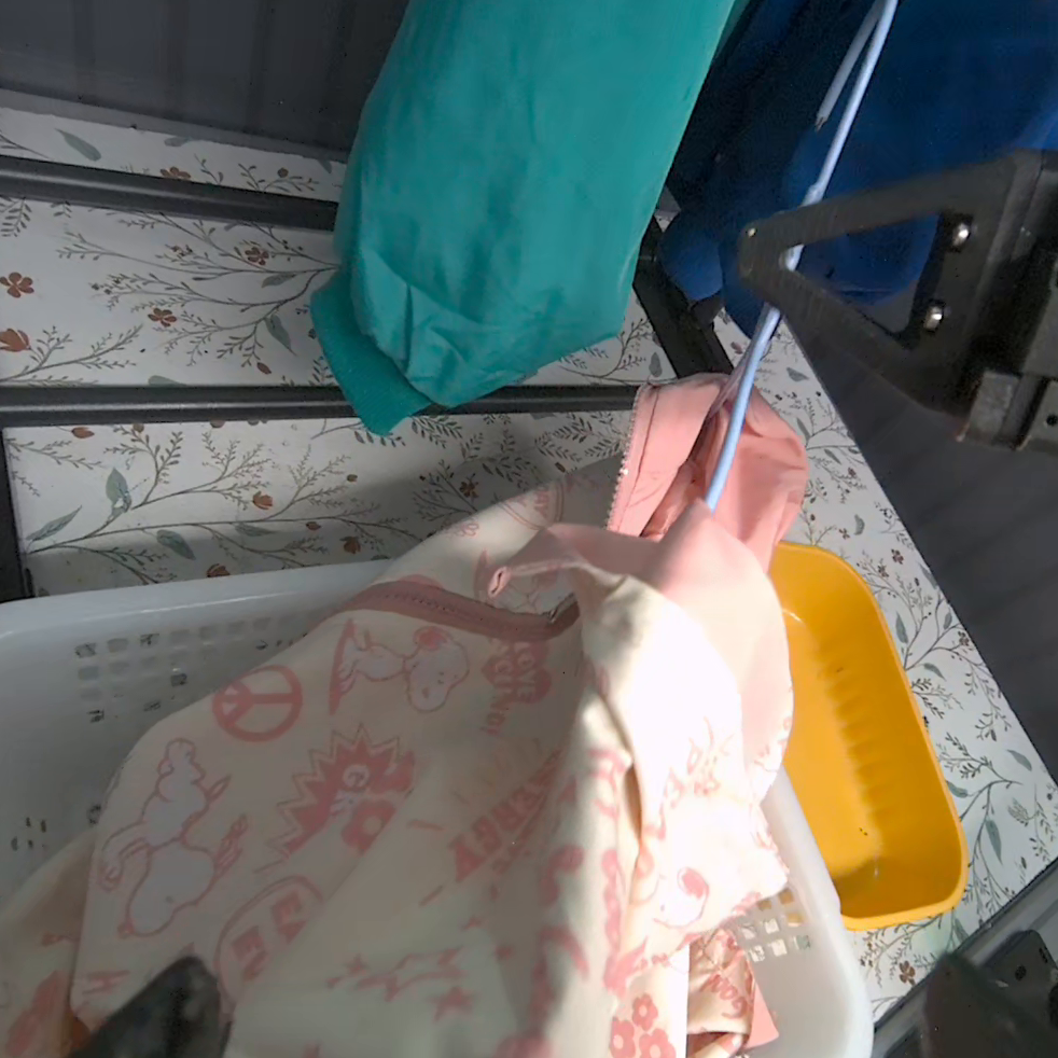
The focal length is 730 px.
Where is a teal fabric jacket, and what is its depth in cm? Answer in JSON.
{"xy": [554, 50], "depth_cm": 21.0}
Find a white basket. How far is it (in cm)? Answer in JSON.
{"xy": [22, 705], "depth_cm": 26.0}
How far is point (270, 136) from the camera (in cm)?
60.1
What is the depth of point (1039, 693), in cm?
72.8
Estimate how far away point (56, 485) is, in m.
0.38
